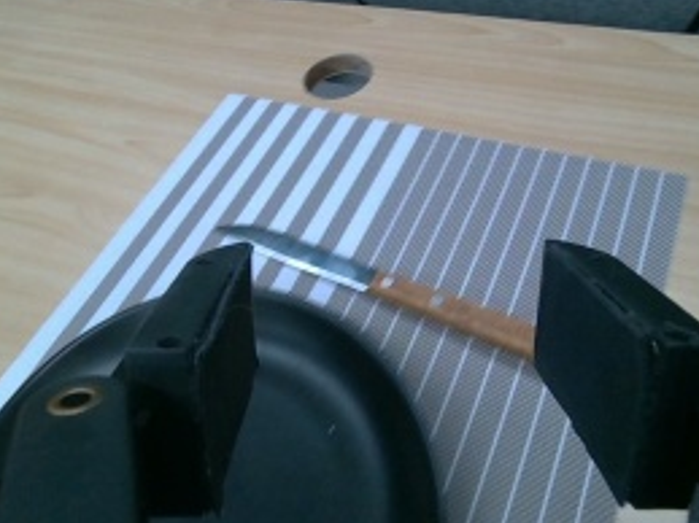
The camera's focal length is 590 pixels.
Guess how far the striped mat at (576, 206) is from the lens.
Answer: The distance between the lens and the striped mat at (576, 206) is 12.4 inches.
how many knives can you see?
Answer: just one
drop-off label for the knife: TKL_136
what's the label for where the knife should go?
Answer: the knife should go to TKL_136.
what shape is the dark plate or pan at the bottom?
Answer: it's round.
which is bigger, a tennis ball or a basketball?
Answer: a basketball is bigger than a tennis ball.
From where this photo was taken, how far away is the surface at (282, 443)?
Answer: The surface at (282, 443) sits 10.4 inches from the camera.
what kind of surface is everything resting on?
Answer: a light wood-look table
